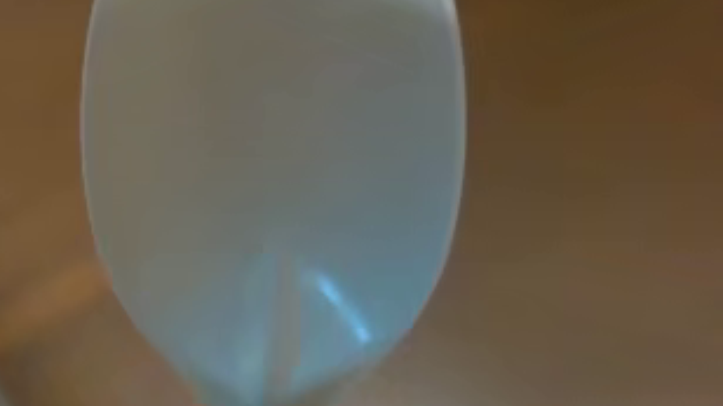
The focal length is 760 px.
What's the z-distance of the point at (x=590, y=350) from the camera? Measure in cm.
26.4 cm

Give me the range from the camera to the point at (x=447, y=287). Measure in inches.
10.4 in

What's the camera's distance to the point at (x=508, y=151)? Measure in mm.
263 mm

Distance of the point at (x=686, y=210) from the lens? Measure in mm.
261 mm

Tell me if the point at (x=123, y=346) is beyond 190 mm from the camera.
yes

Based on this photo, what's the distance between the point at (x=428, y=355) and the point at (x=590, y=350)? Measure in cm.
5.3 cm

